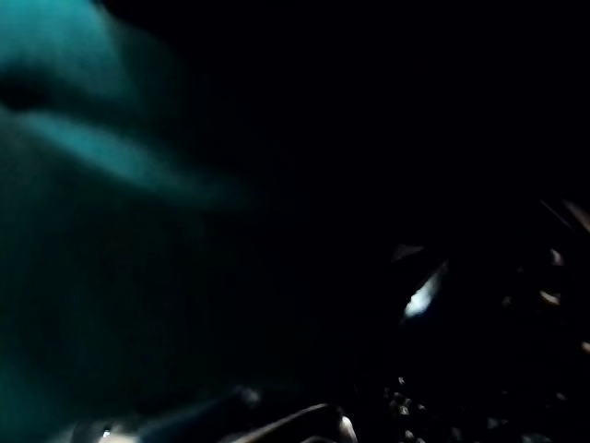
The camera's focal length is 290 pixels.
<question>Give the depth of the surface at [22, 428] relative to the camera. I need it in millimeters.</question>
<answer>73</answer>
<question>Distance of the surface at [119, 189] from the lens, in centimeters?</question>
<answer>9.1</answer>
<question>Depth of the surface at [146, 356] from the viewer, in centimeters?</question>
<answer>8.6</answer>
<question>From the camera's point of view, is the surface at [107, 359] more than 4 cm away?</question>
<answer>yes</answer>
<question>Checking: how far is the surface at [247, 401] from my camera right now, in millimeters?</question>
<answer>72</answer>
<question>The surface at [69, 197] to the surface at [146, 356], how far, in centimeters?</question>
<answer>5.3</answer>
